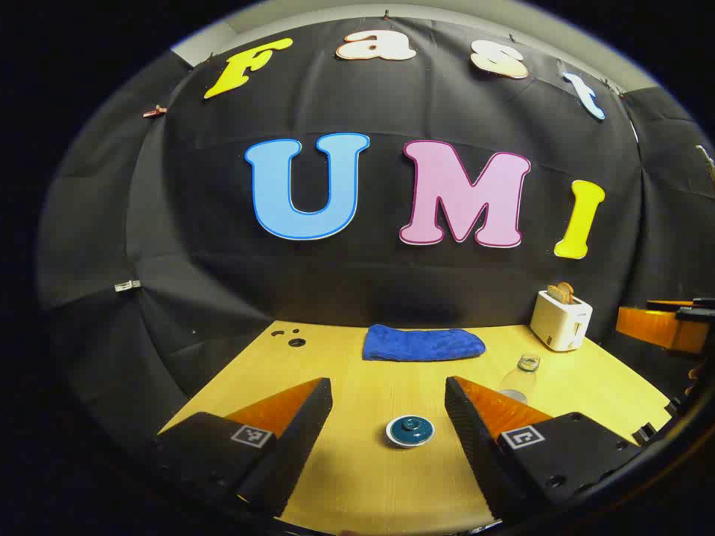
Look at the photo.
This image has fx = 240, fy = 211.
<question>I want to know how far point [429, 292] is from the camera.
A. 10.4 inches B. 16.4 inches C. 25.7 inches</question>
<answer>C</answer>
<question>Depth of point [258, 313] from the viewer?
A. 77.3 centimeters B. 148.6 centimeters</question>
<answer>A</answer>
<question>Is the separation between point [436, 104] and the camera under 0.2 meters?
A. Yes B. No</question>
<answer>B</answer>
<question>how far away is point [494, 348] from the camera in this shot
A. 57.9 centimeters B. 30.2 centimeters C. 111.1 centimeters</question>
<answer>A</answer>
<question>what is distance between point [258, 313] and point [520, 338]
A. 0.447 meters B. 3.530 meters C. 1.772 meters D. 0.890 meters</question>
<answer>D</answer>
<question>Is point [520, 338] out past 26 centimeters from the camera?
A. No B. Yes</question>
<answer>B</answer>
